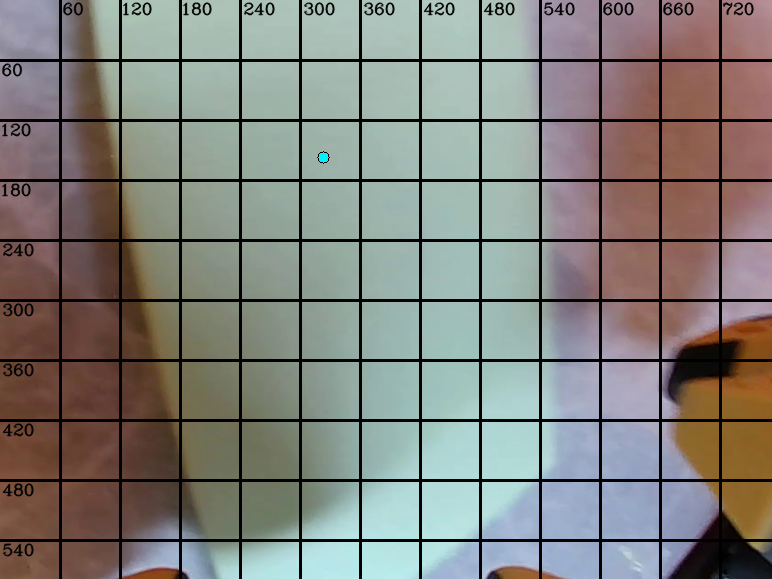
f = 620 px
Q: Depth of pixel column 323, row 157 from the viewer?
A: 105 mm
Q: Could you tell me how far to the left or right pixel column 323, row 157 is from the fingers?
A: Right 8 mm
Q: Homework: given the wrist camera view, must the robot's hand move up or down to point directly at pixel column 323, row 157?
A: Up
